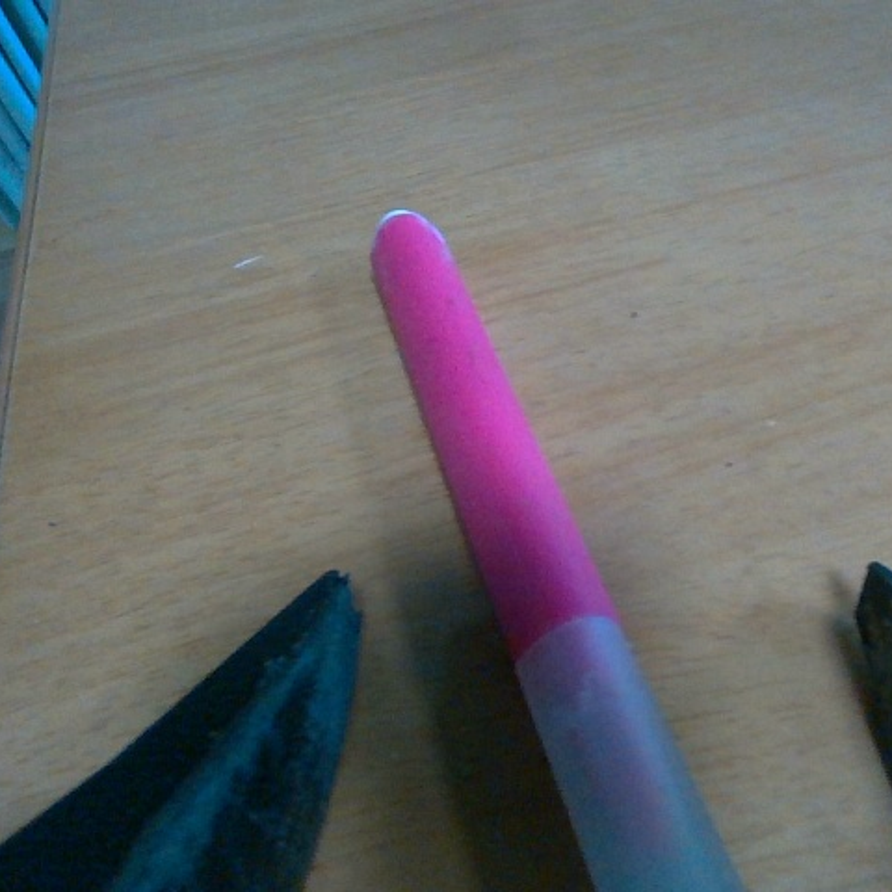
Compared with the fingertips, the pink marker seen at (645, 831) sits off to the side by 0.4 centimeters right.
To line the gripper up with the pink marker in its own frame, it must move 0.4 centimeters down.
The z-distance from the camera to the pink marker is 7.8 centimeters.
